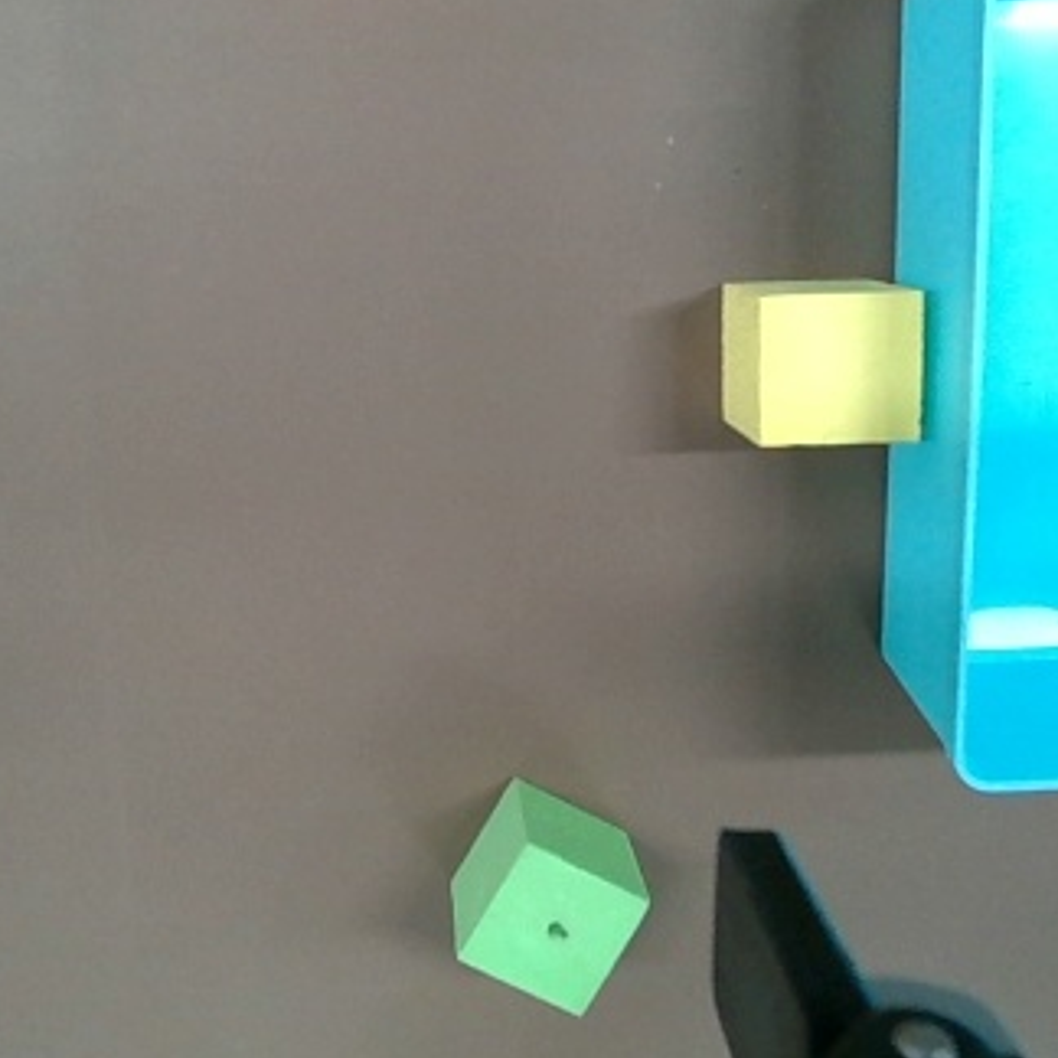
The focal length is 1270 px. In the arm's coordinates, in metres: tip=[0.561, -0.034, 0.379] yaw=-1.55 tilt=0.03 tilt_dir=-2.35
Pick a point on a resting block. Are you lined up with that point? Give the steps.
Resting block: pixel (550, 896)
Spot straight below the gripper: (386, 411)
Error right in the image ≈ 0.064 m
Error up in the image ≈ -0.196 m
Image right, in the arm's axes = (cos(yaw), sin(yaw)) = (cos(-1.55), sin(-1.55)) = (0.021, -1.000)
Image up, in the arm's axes = (-sin(yaw), cos(yaw)) = (1.000, 0.021)
Move = error right × image right + error up × image up = 0.064 × (0.021, -1.000) + (-0.196) × (1.000, 0.021) = (-0.195, -0.068) m
Target = tip + move = (0.561, -0.034) + (-0.195, -0.068) = (0.366, -0.102) m
Distance to move = √((-0.195)² + (-0.068)²) = 0.207 m
Lined up (within 0.02 m)? 0.207 ≥ 0.02, so no
